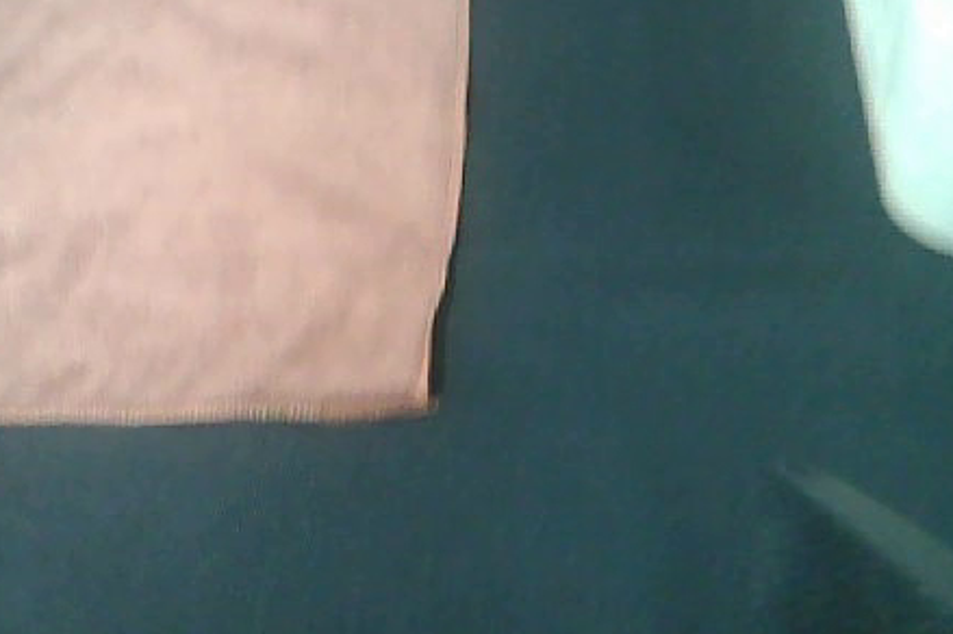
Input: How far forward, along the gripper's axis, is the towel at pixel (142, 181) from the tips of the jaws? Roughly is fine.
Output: 39cm
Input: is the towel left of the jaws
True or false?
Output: true
